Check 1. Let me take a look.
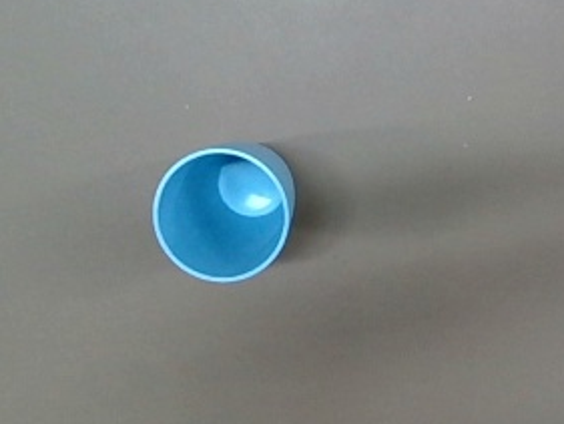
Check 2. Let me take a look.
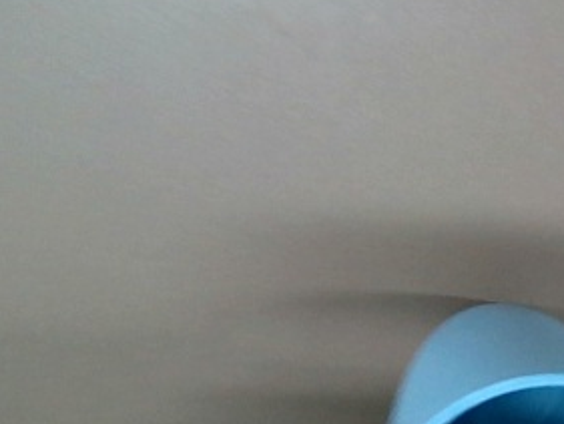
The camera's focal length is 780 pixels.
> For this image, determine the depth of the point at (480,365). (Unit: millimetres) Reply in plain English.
Measured from the camera, the point at (480,365) is 195 mm away.
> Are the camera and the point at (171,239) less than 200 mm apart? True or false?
false
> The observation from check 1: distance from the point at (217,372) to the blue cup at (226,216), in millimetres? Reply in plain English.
The straight-line distance between the point at (217,372) and the blue cup at (226,216) is 128 mm.
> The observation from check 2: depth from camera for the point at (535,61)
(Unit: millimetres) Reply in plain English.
The image puts the point at (535,61) at a depth of 252 mm.
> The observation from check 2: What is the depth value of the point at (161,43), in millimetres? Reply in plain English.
The camera's distance to the point at (161,43) comes out to 269 mm.
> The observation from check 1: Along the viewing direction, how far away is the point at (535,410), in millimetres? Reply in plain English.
The estimated depth of the point at (535,410) from the camera is 575 mm.
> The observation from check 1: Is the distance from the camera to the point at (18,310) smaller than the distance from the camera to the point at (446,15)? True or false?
false
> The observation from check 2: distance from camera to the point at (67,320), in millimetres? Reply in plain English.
From the look of it, the point at (67,320) is 294 mm from the camera.
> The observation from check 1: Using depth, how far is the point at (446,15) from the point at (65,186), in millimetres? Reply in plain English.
The 3D distance between the point at (446,15) and the point at (65,186) comes to 291 mm.
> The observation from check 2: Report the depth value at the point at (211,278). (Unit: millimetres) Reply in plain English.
The image puts the point at (211,278) at a depth of 283 mm.
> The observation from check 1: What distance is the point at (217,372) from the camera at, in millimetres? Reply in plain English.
The distance between the lens and the point at (217,372) is 600 mm.
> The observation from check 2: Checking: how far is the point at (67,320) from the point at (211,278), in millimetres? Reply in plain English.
A straight line from the point at (67,320) to the point at (211,278) would be 54 mm long.
